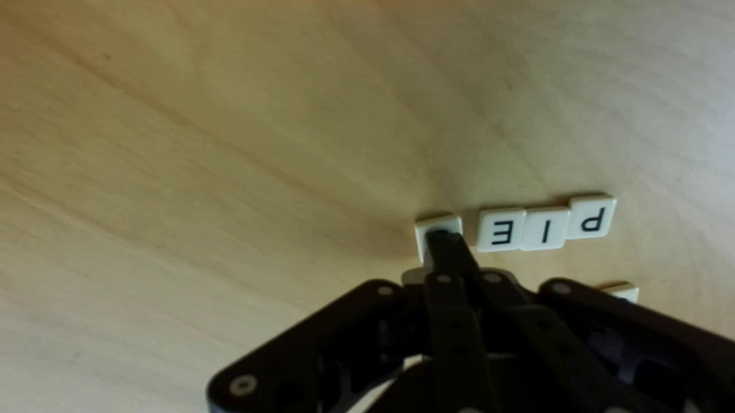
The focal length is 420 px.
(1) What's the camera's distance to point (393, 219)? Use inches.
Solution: 6.7 inches.
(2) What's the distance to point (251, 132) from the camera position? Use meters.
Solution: 0.147 meters.
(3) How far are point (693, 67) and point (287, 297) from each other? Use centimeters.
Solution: 18.0 centimeters.
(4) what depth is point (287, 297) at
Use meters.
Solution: 0.183 meters.
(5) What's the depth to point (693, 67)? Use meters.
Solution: 0.152 meters.
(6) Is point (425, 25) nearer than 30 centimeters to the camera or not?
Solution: Yes.
